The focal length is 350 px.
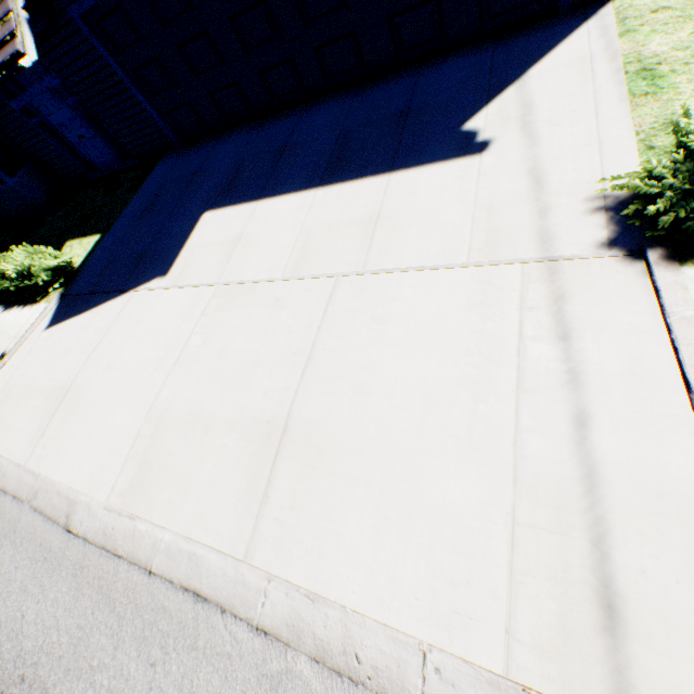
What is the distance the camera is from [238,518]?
10.8ft

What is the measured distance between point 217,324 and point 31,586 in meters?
3.58

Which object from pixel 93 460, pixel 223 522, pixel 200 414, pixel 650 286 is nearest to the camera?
pixel 650 286

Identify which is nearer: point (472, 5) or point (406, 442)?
point (406, 442)

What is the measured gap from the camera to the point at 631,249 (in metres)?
3.11

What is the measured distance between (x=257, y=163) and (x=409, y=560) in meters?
7.30

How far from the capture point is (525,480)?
253 cm

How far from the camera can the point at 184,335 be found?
16.6 feet

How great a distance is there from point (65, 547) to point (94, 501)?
1.74ft

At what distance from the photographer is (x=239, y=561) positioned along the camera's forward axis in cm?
309

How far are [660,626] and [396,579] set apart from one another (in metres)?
1.53

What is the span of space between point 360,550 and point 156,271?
19.6 ft

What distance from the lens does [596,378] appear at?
268 centimetres

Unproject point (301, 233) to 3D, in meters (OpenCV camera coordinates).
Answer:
(-0.68, -1.71, 5.23)

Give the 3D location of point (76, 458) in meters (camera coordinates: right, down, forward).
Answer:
(-3.61, 1.48, 4.63)

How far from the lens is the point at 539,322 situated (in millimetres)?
3094

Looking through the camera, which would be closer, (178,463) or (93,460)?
(178,463)

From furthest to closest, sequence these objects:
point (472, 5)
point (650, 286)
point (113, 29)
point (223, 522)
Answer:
point (113, 29), point (472, 5), point (223, 522), point (650, 286)

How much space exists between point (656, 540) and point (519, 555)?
31.1 inches

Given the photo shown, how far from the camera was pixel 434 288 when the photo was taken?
3.75 meters

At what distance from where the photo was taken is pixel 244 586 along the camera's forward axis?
9.73 feet

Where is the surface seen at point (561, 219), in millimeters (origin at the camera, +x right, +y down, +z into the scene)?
(2202, -1310, 3568)
